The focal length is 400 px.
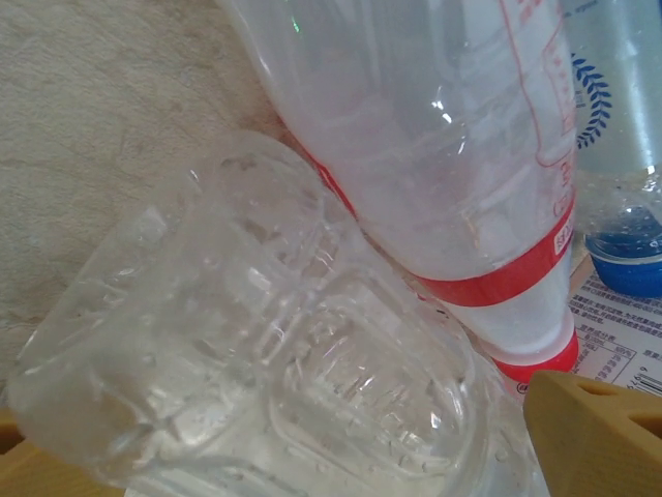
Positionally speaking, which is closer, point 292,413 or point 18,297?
point 18,297

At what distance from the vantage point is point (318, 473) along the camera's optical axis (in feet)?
0.436

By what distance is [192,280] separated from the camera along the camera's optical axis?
0.100 metres

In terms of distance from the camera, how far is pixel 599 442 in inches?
2.62

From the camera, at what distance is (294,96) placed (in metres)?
0.072

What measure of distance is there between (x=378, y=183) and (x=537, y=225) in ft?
0.117

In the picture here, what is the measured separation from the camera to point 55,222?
0.295 feet

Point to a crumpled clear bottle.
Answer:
(259,362)

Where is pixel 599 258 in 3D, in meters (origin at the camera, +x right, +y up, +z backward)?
(0.092, -0.004, -0.135)

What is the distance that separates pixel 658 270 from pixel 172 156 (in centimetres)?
14.6

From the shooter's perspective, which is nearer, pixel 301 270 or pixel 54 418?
pixel 54 418

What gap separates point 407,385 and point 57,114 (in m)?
0.130

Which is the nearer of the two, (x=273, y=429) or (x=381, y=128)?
(x=381, y=128)

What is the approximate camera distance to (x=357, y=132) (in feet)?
0.235

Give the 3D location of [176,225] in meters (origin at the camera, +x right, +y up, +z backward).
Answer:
(-0.037, 0.005, -0.100)

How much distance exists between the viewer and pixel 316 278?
11.7 centimetres

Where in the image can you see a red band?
(499, 275)

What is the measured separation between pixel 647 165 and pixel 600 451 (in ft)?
0.223

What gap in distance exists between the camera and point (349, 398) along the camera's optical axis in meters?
0.133
